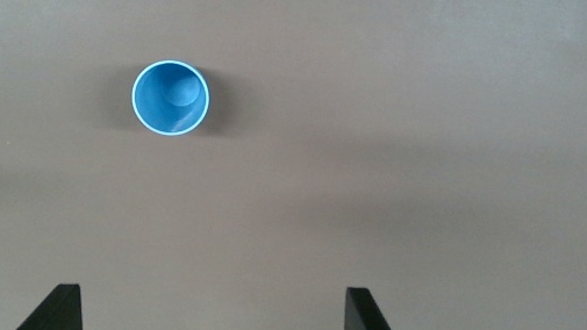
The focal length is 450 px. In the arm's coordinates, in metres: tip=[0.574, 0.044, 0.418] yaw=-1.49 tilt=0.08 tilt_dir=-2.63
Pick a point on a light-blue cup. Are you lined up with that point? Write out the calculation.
Light-blue cup: pixel (170, 90)
Going straight down, the gripper lands at: (224, 118)
Offset right in the image ≈ -0.067 m
Offset up in the image ≈ 0.038 m
Image right, in the arm's axes = (cos(yaw), sin(yaw)) = (cos(-1.49), sin(-1.49)) = (0.081, -0.997)
Image up, in the arm's axes = (-sin(yaw), cos(yaw)) = (0.997, 0.081)
Move = offset right · image right + offset up · image up = -0.067 · (0.081, -0.997) + 0.038 · (0.997, 0.081) = (0.032, 0.070) m
Goal = tip + move = (0.574, 0.044) + (0.032, 0.070) = (0.606, 0.114) m
Distance to move = √(0.032² + 0.070²) = 0.077 m
Lined up (within 0.02 m)? 0.077 ≥ 0.02, so no
